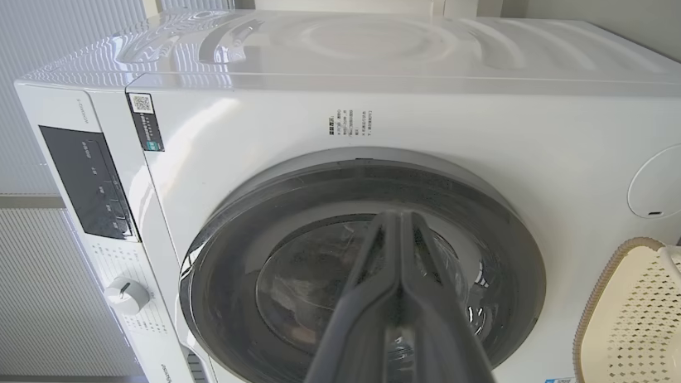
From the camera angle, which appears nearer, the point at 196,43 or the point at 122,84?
the point at 122,84

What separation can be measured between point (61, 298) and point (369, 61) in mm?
1684

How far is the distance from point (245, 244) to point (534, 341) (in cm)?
45.0

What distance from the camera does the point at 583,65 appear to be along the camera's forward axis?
448 mm

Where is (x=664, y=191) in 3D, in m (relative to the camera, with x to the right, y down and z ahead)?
(0.381, 0.003, 0.438)

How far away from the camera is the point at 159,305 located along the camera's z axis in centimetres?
59.2

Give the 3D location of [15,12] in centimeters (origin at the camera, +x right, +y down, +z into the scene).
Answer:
(-82.6, -45.6, 105.7)

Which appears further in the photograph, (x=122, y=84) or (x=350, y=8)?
(x=350, y=8)

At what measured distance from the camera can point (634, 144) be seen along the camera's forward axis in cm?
40.6

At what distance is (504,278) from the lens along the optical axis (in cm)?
47.4

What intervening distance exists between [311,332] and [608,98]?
50.3 centimetres

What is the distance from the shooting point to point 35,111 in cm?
44.1

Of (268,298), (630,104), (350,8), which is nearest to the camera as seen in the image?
(630,104)

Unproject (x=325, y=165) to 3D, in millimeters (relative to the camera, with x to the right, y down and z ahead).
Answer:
(-15, -26, 407)

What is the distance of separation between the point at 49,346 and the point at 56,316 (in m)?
0.213

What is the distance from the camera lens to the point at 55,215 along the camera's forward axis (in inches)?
55.99

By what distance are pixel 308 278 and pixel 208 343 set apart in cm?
14.3

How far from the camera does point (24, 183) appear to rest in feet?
4.462

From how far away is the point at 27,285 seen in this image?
5.288 feet

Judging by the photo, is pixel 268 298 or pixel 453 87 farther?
pixel 268 298

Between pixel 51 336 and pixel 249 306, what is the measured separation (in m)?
1.645

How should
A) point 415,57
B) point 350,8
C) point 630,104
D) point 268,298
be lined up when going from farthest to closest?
1. point 350,8
2. point 268,298
3. point 415,57
4. point 630,104

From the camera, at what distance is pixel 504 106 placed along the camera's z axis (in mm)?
390
